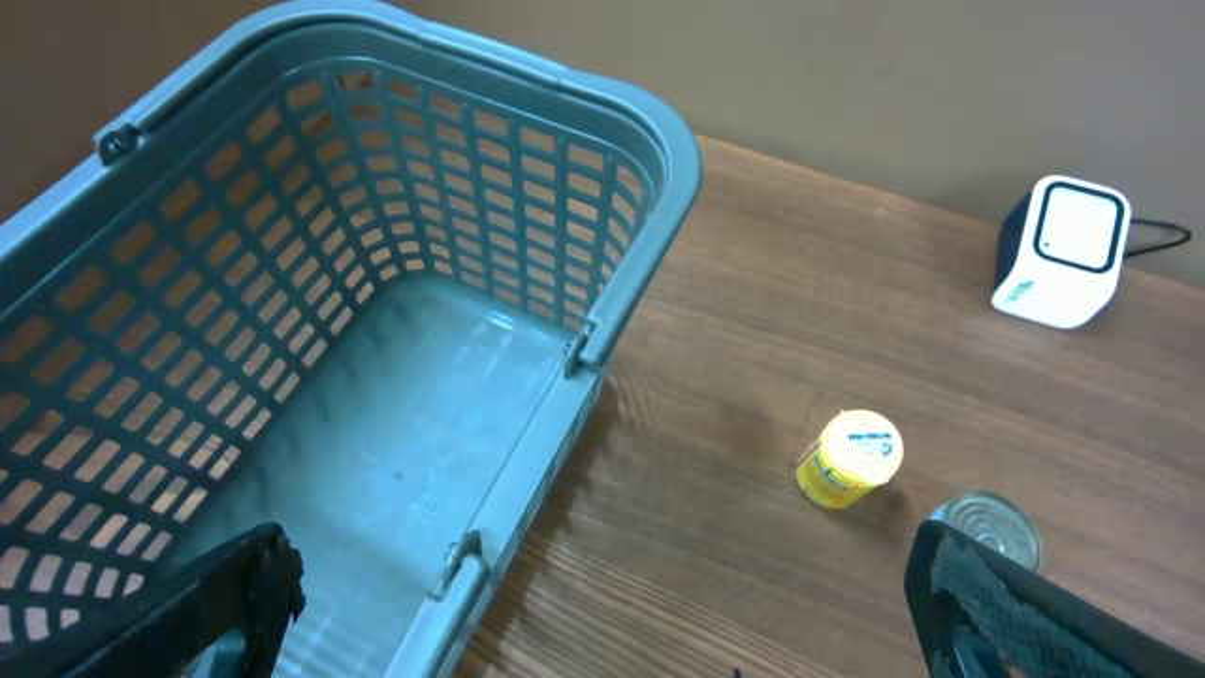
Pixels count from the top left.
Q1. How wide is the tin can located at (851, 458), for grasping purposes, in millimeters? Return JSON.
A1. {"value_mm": 53}

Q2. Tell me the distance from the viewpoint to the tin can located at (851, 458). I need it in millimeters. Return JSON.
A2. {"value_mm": 444}

